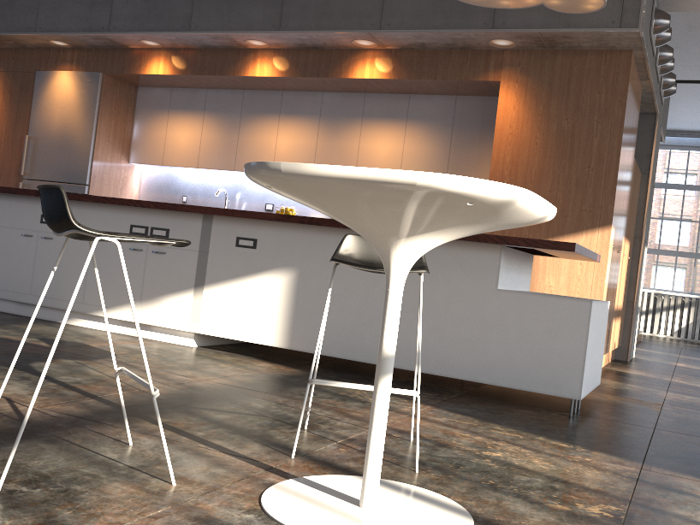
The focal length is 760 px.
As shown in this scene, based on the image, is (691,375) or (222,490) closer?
(222,490)

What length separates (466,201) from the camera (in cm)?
183

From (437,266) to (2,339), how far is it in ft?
8.70

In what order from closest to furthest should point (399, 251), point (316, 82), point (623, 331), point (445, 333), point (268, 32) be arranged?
point (399, 251) → point (445, 333) → point (268, 32) → point (316, 82) → point (623, 331)

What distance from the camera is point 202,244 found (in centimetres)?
521

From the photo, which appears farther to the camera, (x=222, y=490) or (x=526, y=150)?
(x=526, y=150)

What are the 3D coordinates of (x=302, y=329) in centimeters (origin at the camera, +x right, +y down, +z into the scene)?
(-30, 43, 485)

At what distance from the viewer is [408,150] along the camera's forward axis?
24.5 ft

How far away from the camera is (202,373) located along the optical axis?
425cm

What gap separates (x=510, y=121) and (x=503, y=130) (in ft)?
0.30

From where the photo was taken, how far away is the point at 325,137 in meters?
7.87

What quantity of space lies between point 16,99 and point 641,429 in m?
7.86

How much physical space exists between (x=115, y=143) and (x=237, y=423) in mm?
6338

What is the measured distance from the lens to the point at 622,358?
26.5 ft

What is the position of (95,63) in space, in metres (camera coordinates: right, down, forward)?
(-2.80, -2.19, 8.50)

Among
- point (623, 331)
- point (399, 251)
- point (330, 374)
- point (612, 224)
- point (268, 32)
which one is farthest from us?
point (623, 331)

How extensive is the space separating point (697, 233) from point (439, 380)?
1111 centimetres

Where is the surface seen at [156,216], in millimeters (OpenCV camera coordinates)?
(-1355, -321, 5389)

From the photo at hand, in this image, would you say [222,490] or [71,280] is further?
[71,280]

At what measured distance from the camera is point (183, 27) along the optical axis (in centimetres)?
741

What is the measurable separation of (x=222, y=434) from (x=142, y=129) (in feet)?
21.8

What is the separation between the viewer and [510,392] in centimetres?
485

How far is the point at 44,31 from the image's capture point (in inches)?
321
